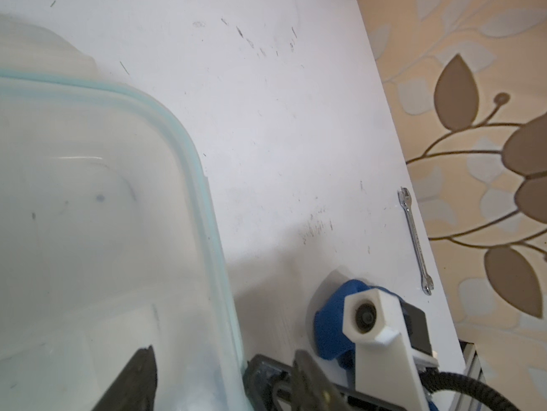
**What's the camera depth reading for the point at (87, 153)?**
About 15 centimeters.

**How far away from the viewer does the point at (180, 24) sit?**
About 22 centimeters.

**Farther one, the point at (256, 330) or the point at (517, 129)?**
The point at (517, 129).

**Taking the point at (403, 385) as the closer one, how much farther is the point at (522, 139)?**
About 33 centimeters.

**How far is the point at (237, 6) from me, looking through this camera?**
About 28 centimeters.

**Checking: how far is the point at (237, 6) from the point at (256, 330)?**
About 28 centimeters.

